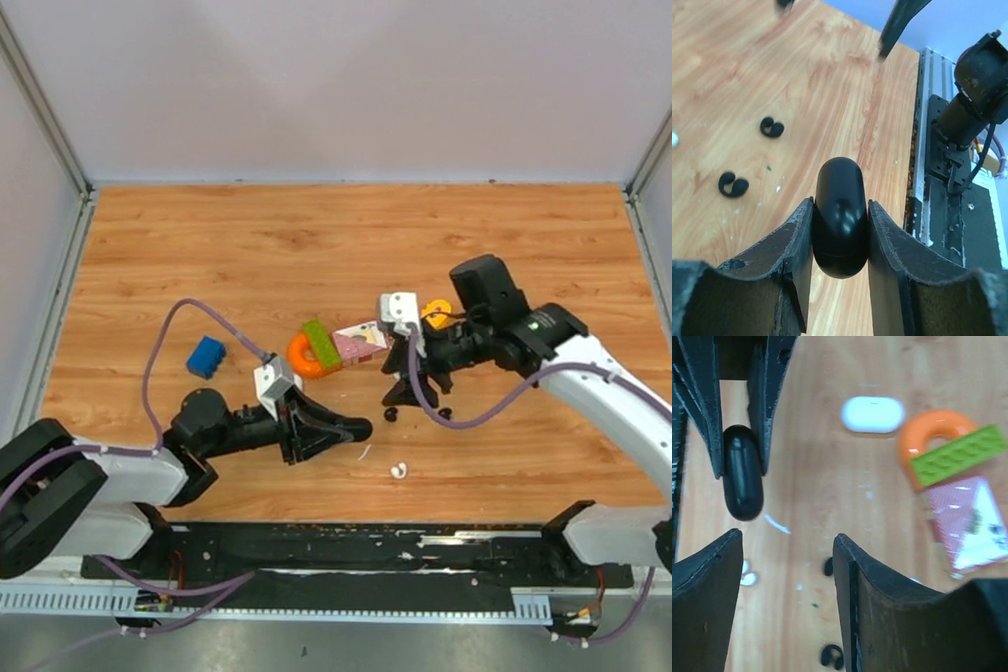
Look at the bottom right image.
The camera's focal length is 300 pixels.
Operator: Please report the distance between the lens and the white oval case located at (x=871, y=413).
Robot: 323 millimetres.
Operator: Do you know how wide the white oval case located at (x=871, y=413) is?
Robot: 39 millimetres.
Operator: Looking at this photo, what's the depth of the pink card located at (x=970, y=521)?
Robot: 302 millimetres.
